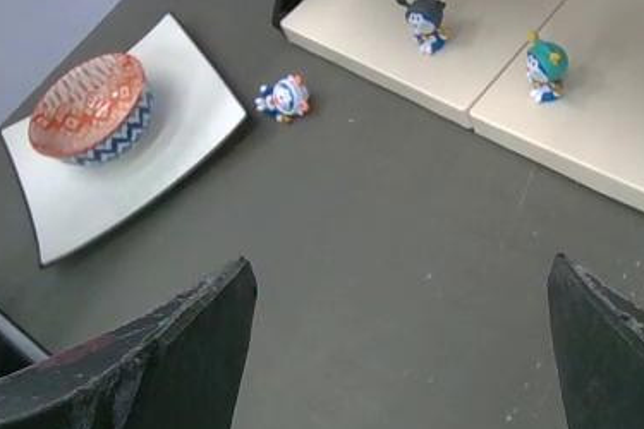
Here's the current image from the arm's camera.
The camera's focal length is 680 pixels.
Prompt: How far left or right should I steer the arm to line up with the teal-headed toy seen at [548, 60]?
Response: That's 9.3 centimetres to the right.

Prompt: Would the teal-headed toy seen at [548, 60] remain out ahead of the end effector after it moves 17 centimetres forward? (yes/no)
Response: yes

